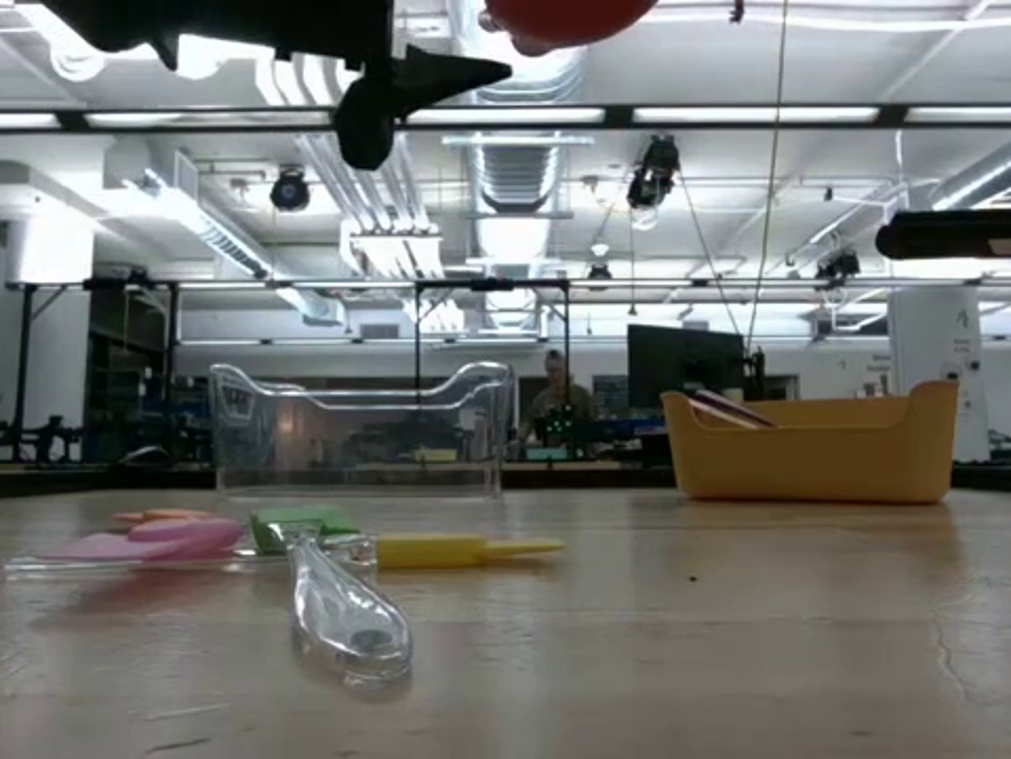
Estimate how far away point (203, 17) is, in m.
0.390
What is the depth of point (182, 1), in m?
0.382
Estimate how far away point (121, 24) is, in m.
0.406
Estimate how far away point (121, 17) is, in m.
0.403
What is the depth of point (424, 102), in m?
0.440
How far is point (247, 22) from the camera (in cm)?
39.3
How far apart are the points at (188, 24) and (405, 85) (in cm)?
12.6
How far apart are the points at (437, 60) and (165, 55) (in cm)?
16.2
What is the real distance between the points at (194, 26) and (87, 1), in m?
0.056
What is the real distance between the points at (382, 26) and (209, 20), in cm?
9.9
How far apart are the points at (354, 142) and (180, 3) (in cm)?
12.3
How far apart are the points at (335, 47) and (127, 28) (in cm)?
12.6
